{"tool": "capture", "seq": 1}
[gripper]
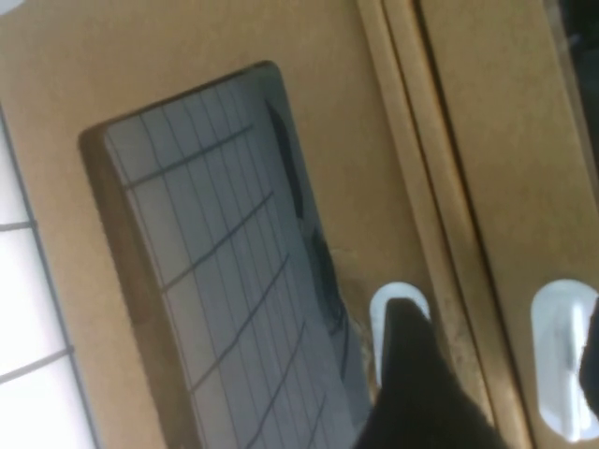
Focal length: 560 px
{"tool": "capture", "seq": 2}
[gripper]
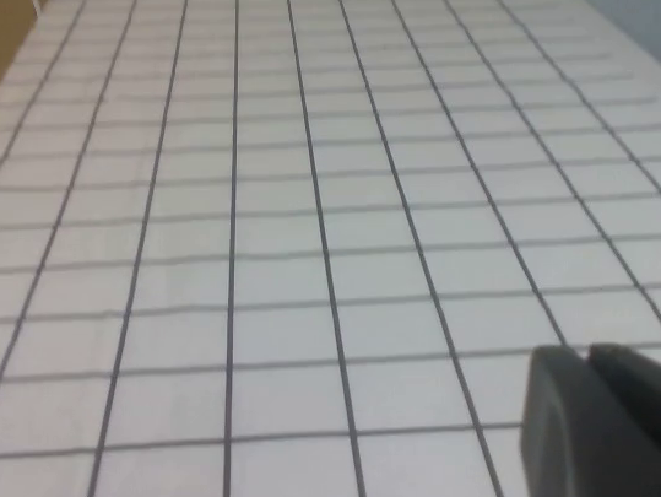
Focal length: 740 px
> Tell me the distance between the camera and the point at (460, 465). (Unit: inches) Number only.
11.0
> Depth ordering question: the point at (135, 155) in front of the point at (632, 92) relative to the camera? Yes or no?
yes
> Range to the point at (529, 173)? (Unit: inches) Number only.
18.0
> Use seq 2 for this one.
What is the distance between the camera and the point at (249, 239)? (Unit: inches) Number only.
15.4
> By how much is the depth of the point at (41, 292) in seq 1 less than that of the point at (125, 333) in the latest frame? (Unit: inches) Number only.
4.8
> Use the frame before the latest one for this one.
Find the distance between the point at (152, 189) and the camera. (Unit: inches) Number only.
7.5
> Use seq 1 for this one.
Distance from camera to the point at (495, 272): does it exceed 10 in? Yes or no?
no
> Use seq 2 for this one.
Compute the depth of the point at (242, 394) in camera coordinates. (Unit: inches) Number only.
11.9
